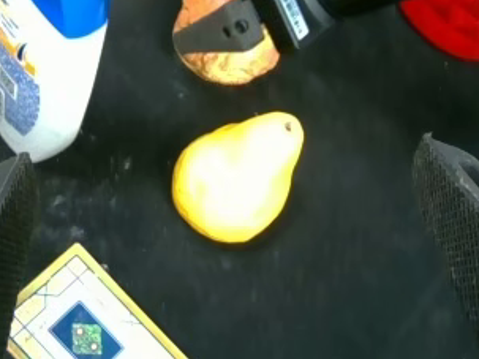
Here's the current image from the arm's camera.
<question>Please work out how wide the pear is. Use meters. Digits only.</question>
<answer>0.065</answer>
